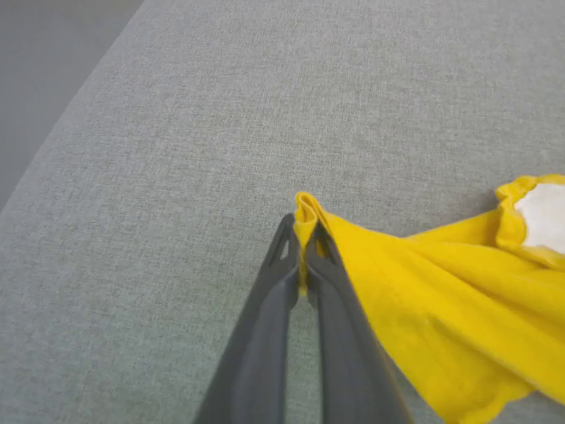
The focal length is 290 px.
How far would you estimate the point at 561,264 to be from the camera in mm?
126

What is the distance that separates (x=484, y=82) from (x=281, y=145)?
0.14m

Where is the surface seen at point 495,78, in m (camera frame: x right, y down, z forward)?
(0.145, -0.091, 0.185)

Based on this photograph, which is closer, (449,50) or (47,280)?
(47,280)

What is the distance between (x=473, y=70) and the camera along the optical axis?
19.0cm

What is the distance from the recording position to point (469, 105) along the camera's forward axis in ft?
0.58

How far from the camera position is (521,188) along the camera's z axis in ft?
0.47

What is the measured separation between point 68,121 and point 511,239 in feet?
0.98

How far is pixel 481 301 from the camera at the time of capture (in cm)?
13.0

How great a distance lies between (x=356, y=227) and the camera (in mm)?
142

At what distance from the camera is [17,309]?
0.535 feet

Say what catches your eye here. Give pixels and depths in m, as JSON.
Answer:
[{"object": "garment", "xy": [504, 294], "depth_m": 0.129}]

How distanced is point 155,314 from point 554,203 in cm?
20.9

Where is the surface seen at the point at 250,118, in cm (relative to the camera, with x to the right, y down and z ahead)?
(-2.2, -6.3, 19.2)

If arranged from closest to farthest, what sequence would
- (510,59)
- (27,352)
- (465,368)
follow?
(465,368) → (27,352) → (510,59)

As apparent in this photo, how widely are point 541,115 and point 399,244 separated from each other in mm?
134

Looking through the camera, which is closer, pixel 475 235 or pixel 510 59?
pixel 475 235

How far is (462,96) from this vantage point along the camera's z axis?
18.0 centimetres
